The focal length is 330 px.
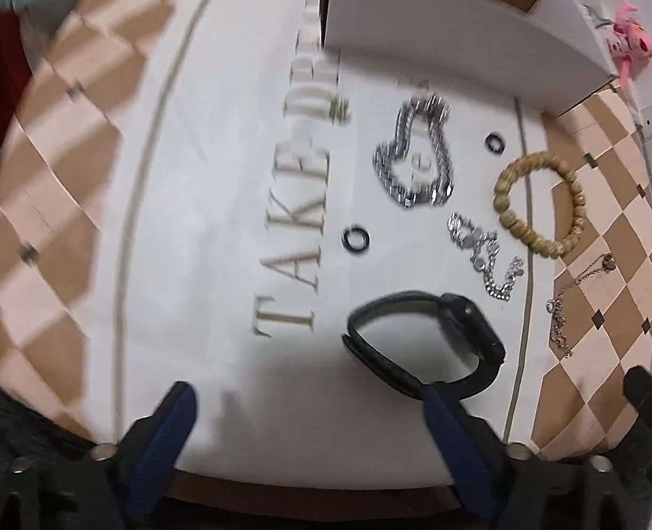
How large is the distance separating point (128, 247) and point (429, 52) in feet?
0.577

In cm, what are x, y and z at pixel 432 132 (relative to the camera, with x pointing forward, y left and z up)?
(15.2, -5.5, 6.9)

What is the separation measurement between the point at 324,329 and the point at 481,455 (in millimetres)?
84

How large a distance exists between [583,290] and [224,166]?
0.211 m

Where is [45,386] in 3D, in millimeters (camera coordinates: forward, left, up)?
(121, 156, -64)

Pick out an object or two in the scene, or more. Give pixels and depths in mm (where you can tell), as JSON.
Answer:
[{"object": "thin necklace", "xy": [559, 321]}, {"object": "thick silver chain", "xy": [417, 151]}, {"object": "black smartwatch", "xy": [423, 340], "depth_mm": 140}, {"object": "wooden bead bracelet", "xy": [539, 204]}, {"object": "open white cardboard box", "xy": [454, 3]}, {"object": "small silver chain", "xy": [486, 255]}]

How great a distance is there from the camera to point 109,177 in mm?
137

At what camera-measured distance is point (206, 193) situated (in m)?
0.139

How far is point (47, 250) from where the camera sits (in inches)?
5.09

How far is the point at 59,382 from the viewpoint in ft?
0.401

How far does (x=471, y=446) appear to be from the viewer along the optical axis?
71 millimetres

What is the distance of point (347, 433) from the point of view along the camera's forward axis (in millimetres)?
133

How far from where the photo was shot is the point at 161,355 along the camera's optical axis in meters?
0.130

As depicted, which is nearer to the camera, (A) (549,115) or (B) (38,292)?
(B) (38,292)

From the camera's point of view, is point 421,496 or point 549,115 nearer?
point 421,496

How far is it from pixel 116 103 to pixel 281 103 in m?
0.097

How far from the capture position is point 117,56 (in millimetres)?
144
